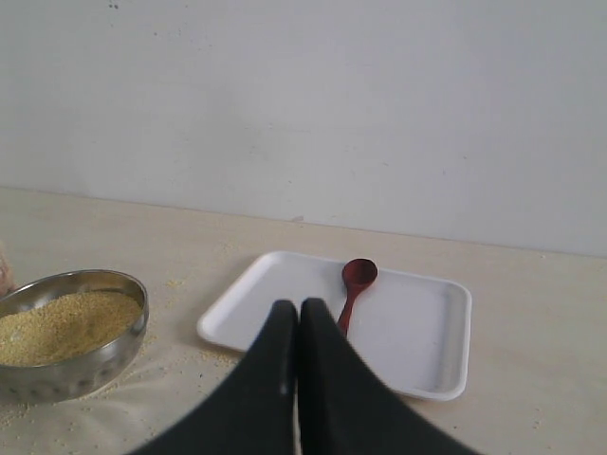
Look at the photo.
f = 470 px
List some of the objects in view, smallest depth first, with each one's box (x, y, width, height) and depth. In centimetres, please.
1. metal bowl: [0, 270, 149, 133]; 36.3 cm
2. white tray: [197, 251, 274, 150]; 48.6 cm
3. dark red spoon: [338, 259, 39, 77]; 57.1 cm

